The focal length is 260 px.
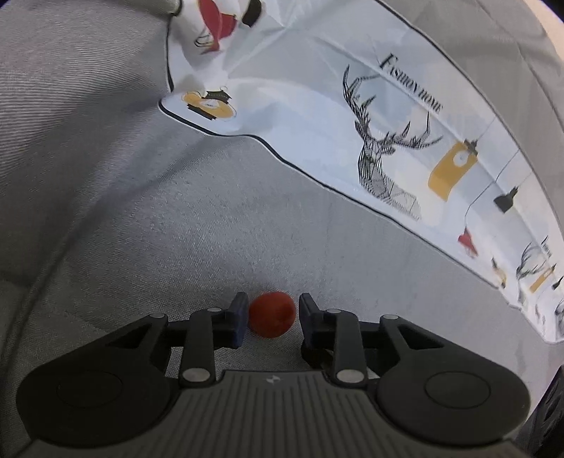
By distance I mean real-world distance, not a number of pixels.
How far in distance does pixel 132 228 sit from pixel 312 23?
0.31 meters

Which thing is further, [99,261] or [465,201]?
[465,201]

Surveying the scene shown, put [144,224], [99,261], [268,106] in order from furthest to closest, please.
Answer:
[268,106]
[144,224]
[99,261]

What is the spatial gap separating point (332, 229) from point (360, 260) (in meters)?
0.04

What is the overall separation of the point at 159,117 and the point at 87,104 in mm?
134

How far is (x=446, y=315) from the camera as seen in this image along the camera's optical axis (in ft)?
0.93

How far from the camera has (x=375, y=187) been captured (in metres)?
0.33

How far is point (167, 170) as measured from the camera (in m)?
0.20

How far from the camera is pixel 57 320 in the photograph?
4.66 inches

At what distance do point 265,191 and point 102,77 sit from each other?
0.17 metres

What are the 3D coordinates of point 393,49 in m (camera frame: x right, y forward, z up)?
(0.155, 0.256, 0.246)

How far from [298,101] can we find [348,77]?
8.1cm

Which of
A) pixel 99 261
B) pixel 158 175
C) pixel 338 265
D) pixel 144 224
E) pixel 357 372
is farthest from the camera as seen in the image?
pixel 338 265

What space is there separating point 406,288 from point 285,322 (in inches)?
6.84

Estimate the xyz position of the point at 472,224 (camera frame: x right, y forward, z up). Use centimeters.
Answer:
(39.4, 42.0, 2.3)

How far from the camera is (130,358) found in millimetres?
61

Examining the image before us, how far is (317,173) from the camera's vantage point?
28.2 cm

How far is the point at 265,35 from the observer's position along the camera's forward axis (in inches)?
10.40

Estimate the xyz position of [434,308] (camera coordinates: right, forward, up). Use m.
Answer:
(0.200, 0.279, -0.090)

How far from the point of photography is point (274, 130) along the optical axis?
264mm

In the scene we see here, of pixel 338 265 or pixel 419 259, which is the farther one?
pixel 419 259

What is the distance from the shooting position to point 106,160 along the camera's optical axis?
6.84 inches

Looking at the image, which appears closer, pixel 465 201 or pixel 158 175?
pixel 158 175
